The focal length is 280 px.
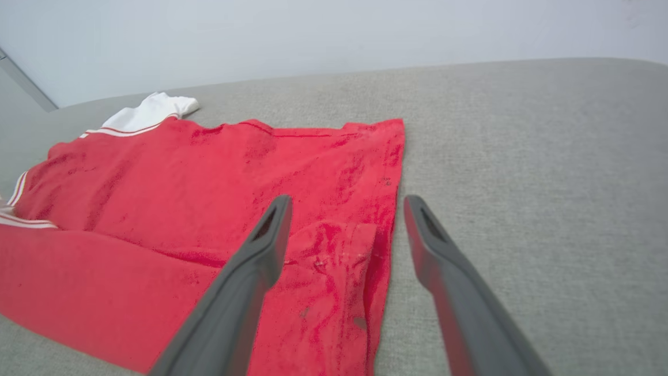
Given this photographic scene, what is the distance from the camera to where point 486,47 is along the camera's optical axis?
1.618 ft

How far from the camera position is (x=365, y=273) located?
16.2cm

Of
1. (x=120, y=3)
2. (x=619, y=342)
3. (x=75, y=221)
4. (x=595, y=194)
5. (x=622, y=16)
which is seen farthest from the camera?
(x=120, y=3)

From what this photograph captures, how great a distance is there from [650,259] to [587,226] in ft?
0.118

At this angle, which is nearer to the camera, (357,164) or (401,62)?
(357,164)

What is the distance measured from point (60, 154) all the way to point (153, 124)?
0.360ft

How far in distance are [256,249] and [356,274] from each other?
9.1 cm

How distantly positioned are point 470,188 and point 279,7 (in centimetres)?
50.3

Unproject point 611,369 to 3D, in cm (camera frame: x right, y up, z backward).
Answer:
(13.5, -8.8, -12.4)

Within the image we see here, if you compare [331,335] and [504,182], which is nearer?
[331,335]

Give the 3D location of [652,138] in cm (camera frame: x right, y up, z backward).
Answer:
(25.9, 4.0, -20.8)

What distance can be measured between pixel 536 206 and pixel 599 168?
0.066 metres

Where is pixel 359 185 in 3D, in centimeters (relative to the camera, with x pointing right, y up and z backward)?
(2.0, 0.2, -22.0)

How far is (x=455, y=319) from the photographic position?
0.212 ft

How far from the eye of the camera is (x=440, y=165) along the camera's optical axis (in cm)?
22.4

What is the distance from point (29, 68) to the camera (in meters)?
0.781

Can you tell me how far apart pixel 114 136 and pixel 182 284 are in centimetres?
27.5

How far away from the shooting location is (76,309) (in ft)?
0.649

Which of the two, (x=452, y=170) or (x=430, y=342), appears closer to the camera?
(x=430, y=342)

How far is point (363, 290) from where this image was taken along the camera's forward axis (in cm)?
16.2

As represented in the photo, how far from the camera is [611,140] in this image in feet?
0.699

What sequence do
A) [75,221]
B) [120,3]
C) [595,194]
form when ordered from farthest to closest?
[120,3] → [75,221] → [595,194]

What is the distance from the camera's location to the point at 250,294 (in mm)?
70
